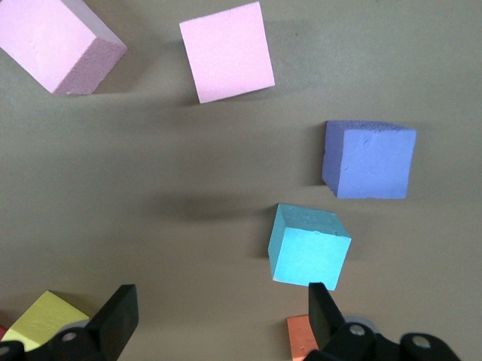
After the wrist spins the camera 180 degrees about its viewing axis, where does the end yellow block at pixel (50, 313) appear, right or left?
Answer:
Right
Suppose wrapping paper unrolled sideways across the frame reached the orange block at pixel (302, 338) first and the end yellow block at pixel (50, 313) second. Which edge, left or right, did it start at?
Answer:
Right
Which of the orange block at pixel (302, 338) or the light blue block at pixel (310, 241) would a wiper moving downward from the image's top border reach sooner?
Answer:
The light blue block
